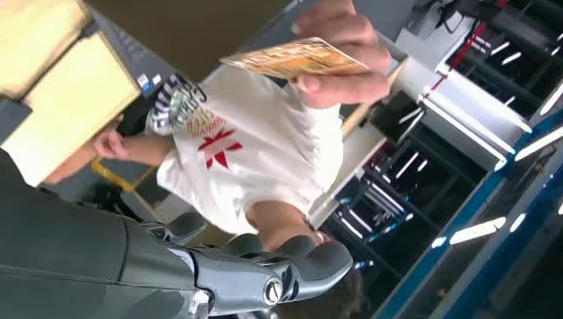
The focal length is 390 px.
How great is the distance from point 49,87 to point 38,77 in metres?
0.022

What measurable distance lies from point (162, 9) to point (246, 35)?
0.363 ft

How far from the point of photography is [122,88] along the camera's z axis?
595 mm

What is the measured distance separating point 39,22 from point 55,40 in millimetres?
33

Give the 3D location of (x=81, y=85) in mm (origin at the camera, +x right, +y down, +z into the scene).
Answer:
(-286, -105, 523)

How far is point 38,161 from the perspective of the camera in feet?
1.823

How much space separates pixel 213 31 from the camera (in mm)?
346

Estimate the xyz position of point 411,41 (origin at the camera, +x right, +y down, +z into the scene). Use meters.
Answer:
(1.485, -1.352, 4.509)

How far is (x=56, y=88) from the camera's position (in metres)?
0.490

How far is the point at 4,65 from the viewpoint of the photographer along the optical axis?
1.350 ft

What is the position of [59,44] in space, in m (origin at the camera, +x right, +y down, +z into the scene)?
(-0.277, -0.143, 0.452)

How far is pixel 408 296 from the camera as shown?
456.6 cm

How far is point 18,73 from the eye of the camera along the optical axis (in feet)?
1.418

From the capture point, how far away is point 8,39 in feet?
1.298

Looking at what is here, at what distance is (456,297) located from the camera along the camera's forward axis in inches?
144.02
